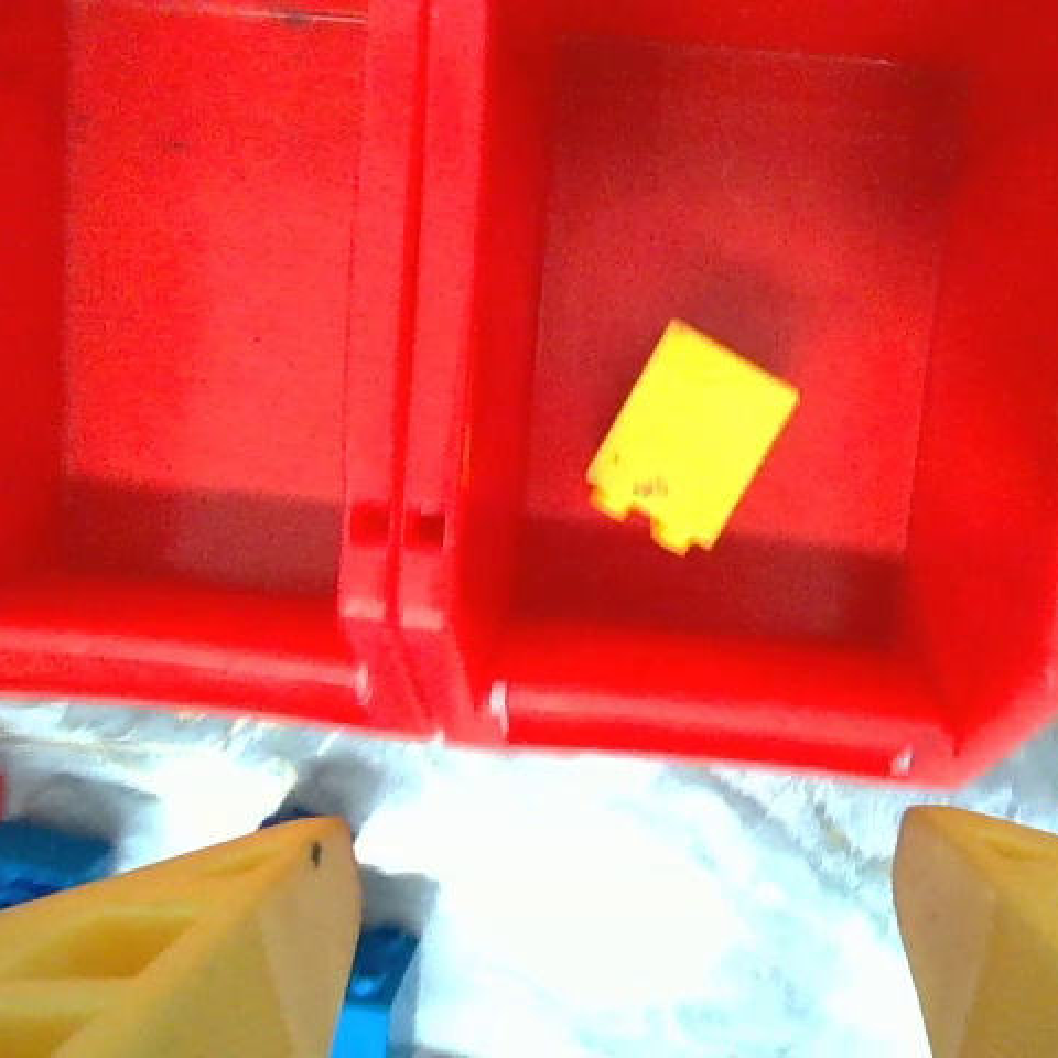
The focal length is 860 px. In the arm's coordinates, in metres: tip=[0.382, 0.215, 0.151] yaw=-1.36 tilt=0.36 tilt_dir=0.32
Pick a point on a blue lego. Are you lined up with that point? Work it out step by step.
Blue lego: pixel (20, 860)
Spot straight below the gripper: (643, 645)
Offset right in the picture: about -0.162 m
Offset up in the picture: about -0.056 m
Picture right, in the arm's axes = (cos(yaw), sin(yaw)) = (cos(-1.36), sin(-1.36)) = (0.209, -0.978)
Picture up, in the arm's axes = (-sin(yaw), cos(yaw)) = (0.978, 0.209)
Move = offset right * picture right + offset up * picture up = -0.162 * (0.209, -0.978) + (-0.056) * (0.978, 0.209) = (-0.089, 0.147) m
Goal = tip + move = (0.382, 0.215) + (-0.089, 0.147) = (0.293, 0.362) m
Length of the move = sqrt((-0.089)^2 + 0.147^2) = 0.172 m
Lined up (within 0.02 m)? 0.172 >= 0.02, so no
